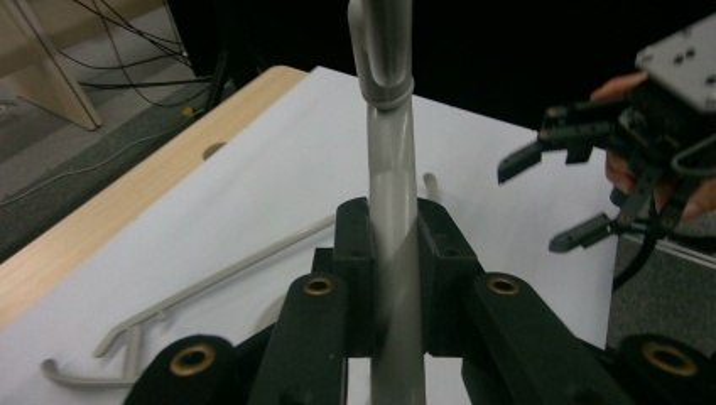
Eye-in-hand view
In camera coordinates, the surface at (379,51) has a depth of 0.088 m.
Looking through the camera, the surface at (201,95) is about 1.743 m away.
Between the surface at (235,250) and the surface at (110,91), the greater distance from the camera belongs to the surface at (110,91).
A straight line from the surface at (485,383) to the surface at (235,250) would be 0.370 m long.
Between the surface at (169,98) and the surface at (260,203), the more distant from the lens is the surface at (169,98).
